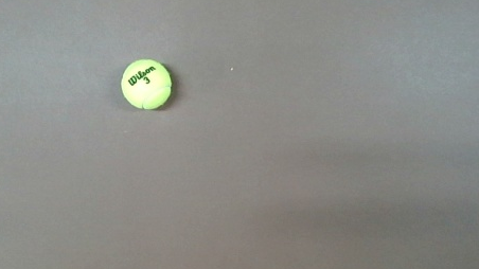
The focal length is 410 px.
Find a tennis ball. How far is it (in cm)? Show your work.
Pixel: (147, 84)
Edges: (121, 84), (172, 84)
Span in the image = 172 − 121 = 51 px
Real span ≈ 7.0 cm
Distance = focal length × real span ÷ span in the image = 410 × 7.0 ÷ 51 = 56.3 cm
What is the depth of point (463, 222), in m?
0.64
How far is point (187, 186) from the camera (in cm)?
64.0
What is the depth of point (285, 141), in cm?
62.3
